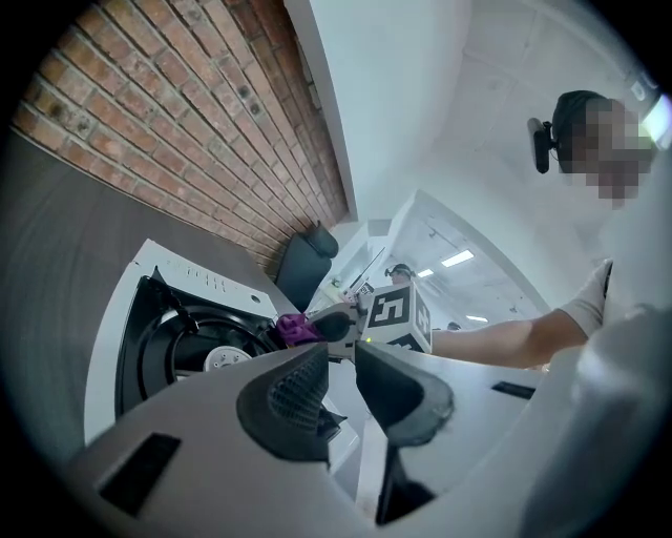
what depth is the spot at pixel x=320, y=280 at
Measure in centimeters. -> ~127.1 cm
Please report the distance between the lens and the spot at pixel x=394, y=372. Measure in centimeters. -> ~7.0 cm
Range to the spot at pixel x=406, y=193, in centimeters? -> ~137.1 cm
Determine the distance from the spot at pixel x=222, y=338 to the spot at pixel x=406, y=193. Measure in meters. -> ~1.635 m
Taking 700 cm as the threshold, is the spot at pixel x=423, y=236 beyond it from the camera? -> Nope
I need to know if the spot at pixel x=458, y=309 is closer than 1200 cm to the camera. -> Yep
